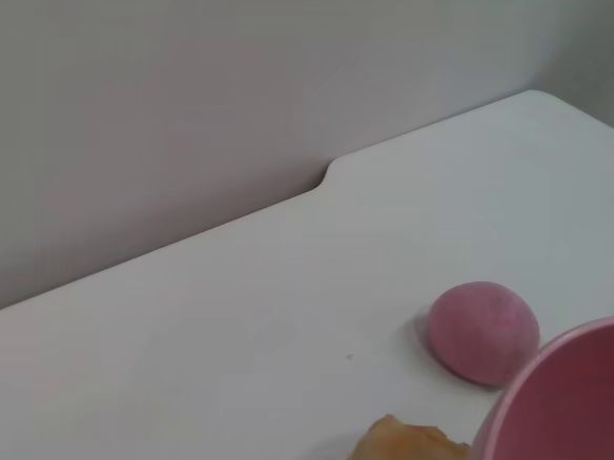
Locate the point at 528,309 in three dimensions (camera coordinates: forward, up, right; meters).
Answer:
(0.392, -0.048, 0.133)

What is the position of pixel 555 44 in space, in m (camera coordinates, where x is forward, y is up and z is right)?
(0.767, 0.219, 0.293)

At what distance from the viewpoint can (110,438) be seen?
311 mm

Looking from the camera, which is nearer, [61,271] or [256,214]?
[61,271]

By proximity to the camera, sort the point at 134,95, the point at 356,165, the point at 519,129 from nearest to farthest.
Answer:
the point at 134,95 → the point at 356,165 → the point at 519,129

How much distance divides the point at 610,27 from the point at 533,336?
2.120 feet

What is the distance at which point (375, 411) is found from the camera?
14.11 inches

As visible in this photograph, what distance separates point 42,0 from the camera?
0.293 metres

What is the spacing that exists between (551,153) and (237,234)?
0.376 m

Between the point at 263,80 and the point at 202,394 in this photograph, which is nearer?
the point at 202,394

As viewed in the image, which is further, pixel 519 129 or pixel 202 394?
pixel 519 129

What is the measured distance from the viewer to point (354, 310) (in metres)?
0.418

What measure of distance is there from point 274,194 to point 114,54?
213 millimetres

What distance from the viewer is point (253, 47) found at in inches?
16.08

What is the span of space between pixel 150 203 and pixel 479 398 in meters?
0.241

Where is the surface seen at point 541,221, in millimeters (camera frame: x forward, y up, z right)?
(556, 8, 201)

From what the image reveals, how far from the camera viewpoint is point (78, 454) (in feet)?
0.988

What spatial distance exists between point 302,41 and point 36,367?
0.265 m

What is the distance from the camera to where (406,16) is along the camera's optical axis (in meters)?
0.510

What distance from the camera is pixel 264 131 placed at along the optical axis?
468 mm

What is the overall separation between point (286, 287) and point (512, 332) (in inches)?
5.56

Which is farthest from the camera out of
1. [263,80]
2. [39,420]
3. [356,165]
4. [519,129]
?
[519,129]

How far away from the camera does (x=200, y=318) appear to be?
38.2cm
